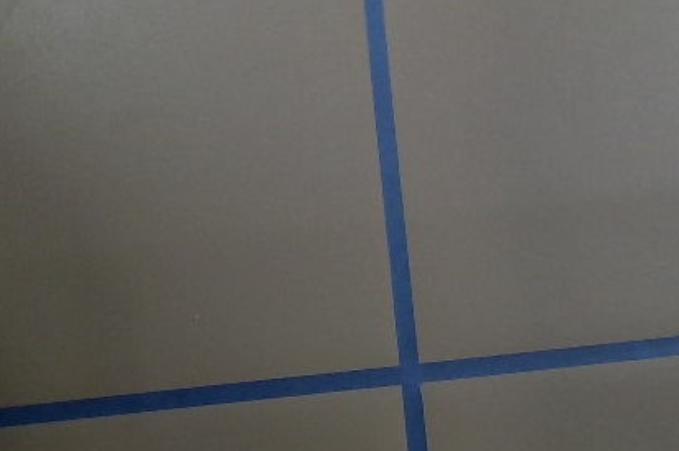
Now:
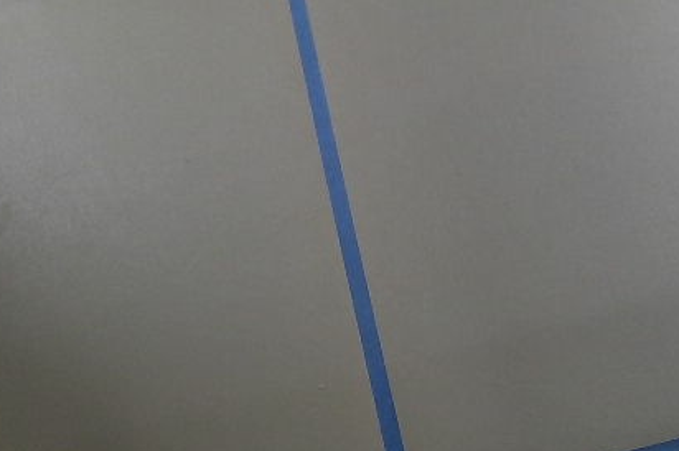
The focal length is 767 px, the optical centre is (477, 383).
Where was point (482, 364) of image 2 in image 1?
[505, 230]
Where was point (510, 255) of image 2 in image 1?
[550, 118]
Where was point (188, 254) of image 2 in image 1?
[208, 67]
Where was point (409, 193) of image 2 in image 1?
[452, 34]
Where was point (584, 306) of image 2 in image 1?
[620, 184]
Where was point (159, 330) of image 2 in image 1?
[169, 145]
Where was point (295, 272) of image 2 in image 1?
[321, 104]
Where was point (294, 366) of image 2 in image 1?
[308, 204]
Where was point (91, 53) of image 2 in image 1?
out of view
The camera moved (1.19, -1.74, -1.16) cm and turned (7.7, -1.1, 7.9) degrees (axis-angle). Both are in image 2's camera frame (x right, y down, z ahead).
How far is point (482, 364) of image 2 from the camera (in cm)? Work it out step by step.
In image 1: (505, 230)
Lens distortion: small
Corrected for the turn = (505, 230) rotated by (-7.7, 1.1, -7.9) degrees = (505, 331)
Shift in y = 331 − 364 = -33 px
Pixels from centre = 331 − 383 = -52 px
Depth = (focal length × move down − pixels from centre × move ahead) ÷ shift = (767 × (-1.74) − (-52) × (-1.16)) ÷ (-33) = (-1334.58 − 60.32) ÷ (-33) = -1394.9 ÷ (-33) = 42.3 cm
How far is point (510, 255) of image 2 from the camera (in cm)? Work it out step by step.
In image 1: (550, 118)
Lens distortion: small
Corrected for the turn = (550, 118) rotated by (-7.7, 1.1, -7.9) degrees = (533, 220)
Shift in y = 220 − 255 = -35 px
Pixels from centre = 220 − 383 = -163 px
Depth = (focal length × move down − pixels from centre × move ahead) ÷ shift = (767 × (-1.74) − (-163) × (-1.16)) ÷ (-35) = (-1334.58 − 189.08) ÷ (-35) = -1523.66 ÷ (-35) = 43.5 cm
